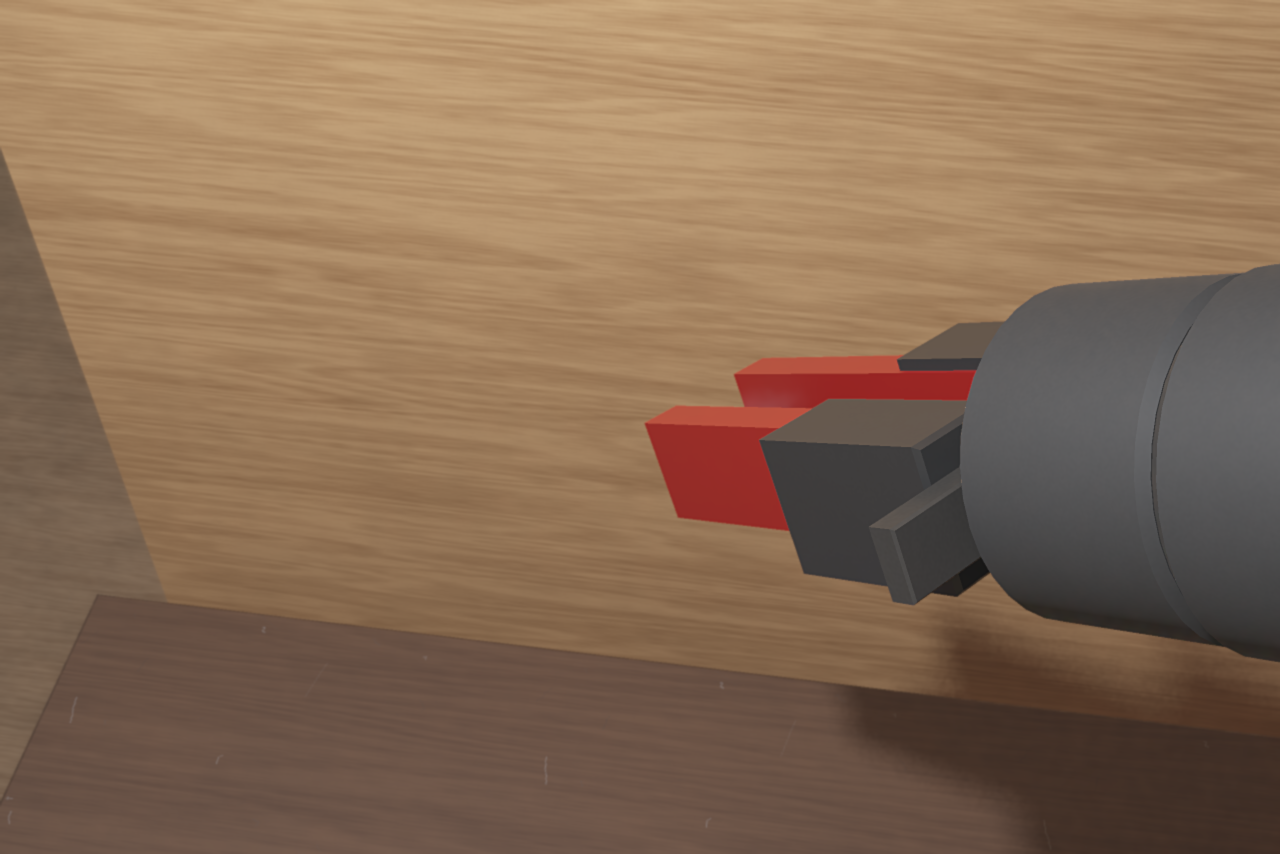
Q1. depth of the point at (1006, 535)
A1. 25.9 centimeters

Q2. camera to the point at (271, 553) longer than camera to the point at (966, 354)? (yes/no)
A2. yes

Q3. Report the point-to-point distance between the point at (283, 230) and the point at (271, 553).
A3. 18.9 centimeters

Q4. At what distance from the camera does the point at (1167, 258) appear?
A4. 48.8 centimeters

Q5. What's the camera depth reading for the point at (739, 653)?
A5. 67.8 centimeters

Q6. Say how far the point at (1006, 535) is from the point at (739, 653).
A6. 42.7 centimeters

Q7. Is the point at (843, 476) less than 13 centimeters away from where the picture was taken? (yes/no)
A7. no

